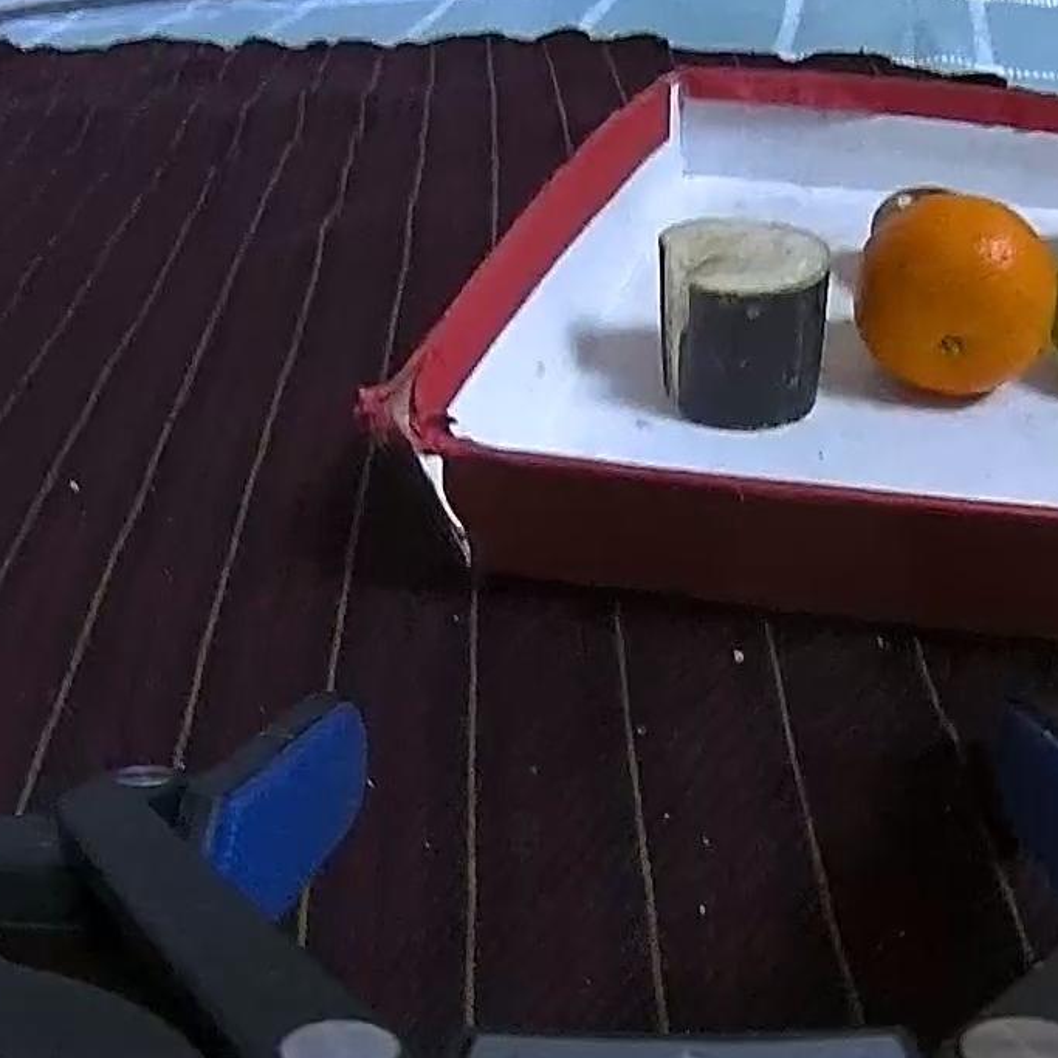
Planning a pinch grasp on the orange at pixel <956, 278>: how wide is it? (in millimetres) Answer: 42 millimetres
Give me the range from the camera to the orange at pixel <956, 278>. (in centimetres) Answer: 23 centimetres
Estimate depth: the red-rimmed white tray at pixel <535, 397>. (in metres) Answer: 0.24 metres
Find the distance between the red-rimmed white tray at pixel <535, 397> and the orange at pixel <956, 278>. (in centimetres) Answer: 9 centimetres
